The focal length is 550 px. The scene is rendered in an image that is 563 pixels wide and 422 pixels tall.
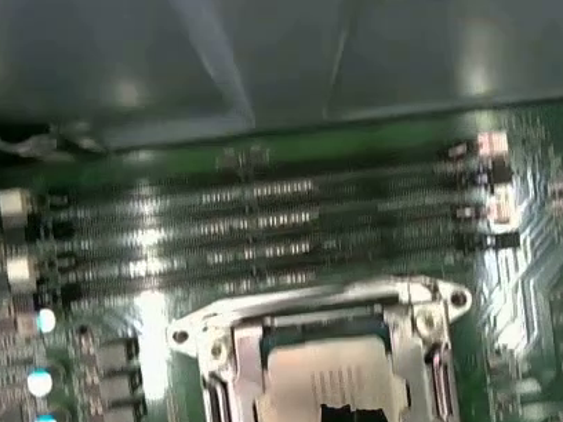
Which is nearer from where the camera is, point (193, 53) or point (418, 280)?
point (193, 53)

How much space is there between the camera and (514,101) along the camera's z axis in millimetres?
183

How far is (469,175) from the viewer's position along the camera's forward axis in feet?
0.582

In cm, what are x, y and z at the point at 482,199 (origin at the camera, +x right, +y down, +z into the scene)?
(6.6, -0.4, 17.4)

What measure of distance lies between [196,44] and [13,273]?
0.353 feet

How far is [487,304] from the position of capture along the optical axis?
0.185m

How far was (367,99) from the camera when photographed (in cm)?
16.2

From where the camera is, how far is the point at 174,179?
188 mm

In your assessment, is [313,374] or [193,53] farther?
[313,374]

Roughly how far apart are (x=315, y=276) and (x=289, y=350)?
0.026 m

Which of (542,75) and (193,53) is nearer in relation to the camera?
(193,53)

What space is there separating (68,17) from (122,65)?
26 mm

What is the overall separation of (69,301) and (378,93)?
0.395 feet

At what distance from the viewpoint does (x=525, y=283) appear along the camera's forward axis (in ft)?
0.605

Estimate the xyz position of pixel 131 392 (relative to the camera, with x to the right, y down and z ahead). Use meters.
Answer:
(-0.049, 0.060, 0.182)

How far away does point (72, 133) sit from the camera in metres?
0.173

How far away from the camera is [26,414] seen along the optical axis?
189 millimetres
